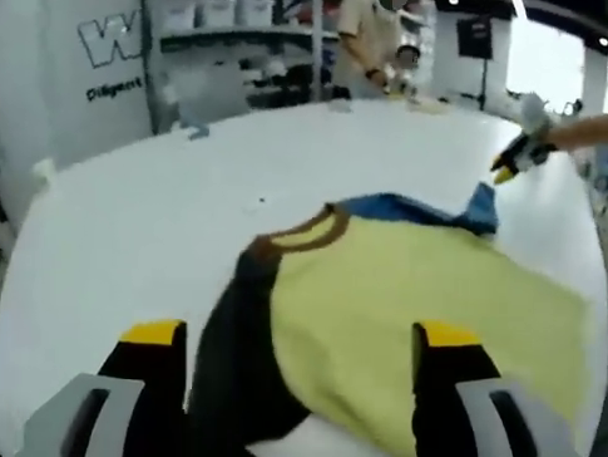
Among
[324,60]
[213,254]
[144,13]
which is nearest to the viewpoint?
[213,254]

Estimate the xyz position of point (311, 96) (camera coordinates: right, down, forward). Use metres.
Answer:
(0.078, -1.267, 2.348)

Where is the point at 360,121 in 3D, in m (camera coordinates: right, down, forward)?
(0.208, -0.387, 0.903)

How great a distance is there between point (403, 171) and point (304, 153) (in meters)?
0.229

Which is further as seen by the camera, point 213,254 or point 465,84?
point 465,84

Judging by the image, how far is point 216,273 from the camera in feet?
0.964

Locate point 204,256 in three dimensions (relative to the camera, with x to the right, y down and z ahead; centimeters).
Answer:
(-12.2, 3.6, 31.5)

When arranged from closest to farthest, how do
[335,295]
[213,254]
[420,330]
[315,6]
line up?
[420,330], [335,295], [213,254], [315,6]

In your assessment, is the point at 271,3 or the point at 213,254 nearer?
the point at 213,254

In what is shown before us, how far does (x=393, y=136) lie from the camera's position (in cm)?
75.9

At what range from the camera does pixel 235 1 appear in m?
1.502

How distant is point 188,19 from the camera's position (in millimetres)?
1374

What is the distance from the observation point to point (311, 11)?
2115 millimetres

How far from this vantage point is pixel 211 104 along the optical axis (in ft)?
5.030

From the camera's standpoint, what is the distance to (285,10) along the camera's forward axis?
2.298m

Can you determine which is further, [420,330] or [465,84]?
[465,84]

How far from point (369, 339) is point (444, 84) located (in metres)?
5.392

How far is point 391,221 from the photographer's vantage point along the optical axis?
1.234 ft

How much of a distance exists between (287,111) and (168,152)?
56.3cm

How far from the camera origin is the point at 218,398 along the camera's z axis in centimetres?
16.9

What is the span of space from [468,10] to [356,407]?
5.949 metres

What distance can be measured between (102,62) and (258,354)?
8.439 ft

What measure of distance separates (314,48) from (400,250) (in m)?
2.468
